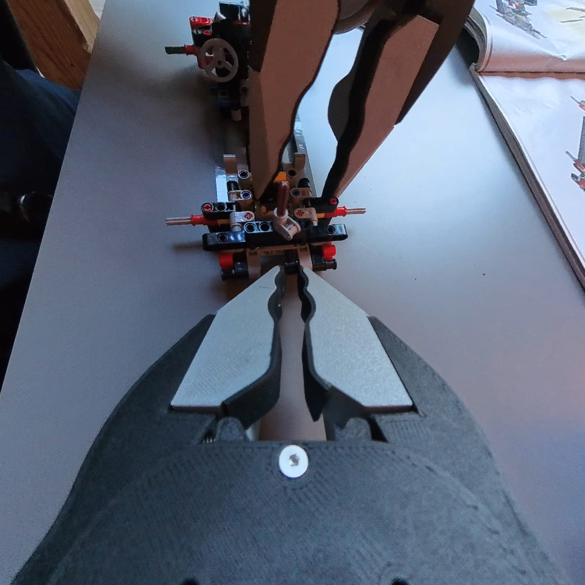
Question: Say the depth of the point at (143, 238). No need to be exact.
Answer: 7 in.

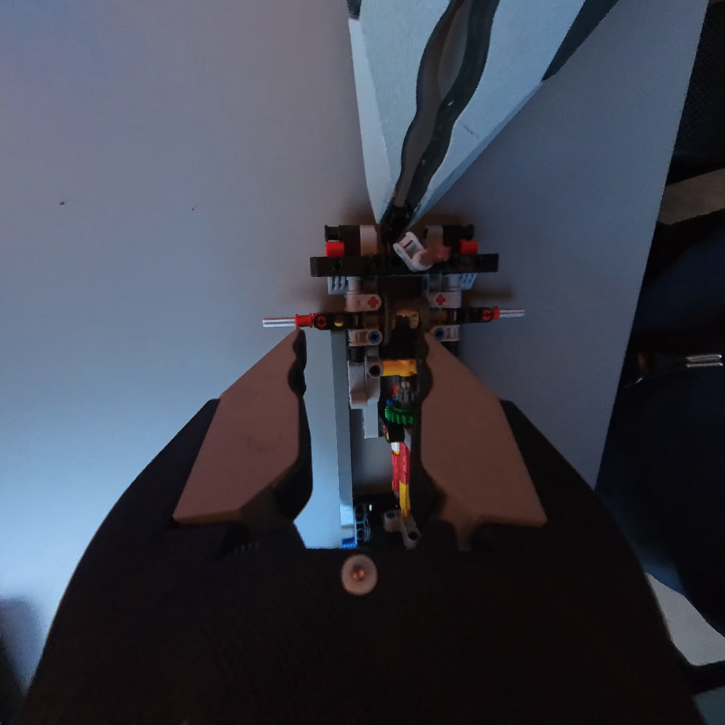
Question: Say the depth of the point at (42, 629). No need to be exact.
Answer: 7 in.

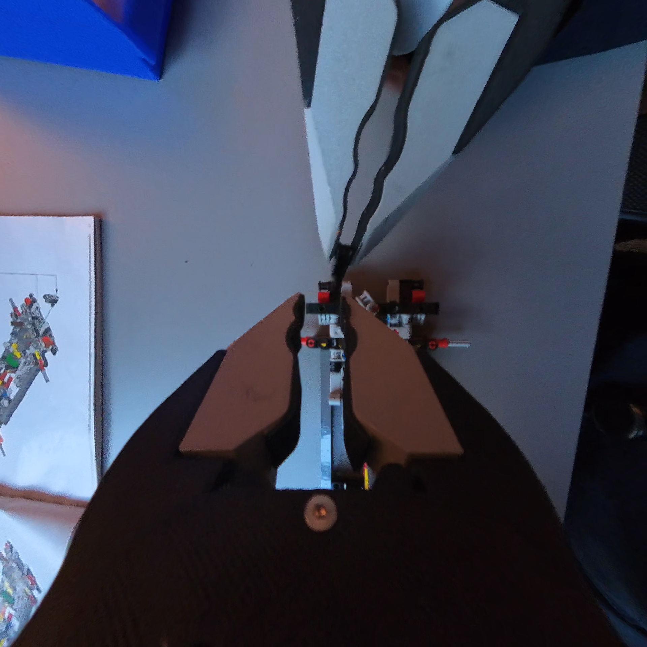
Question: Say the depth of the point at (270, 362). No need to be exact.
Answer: 4 in.

